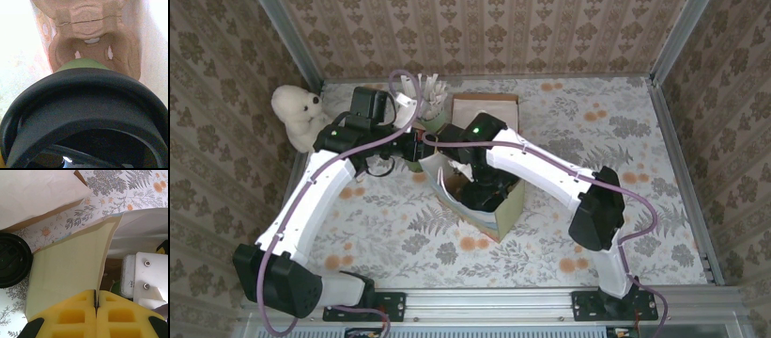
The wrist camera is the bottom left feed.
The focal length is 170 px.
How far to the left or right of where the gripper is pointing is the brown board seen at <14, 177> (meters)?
left 0.151
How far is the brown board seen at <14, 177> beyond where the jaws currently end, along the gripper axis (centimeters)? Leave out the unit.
26.2
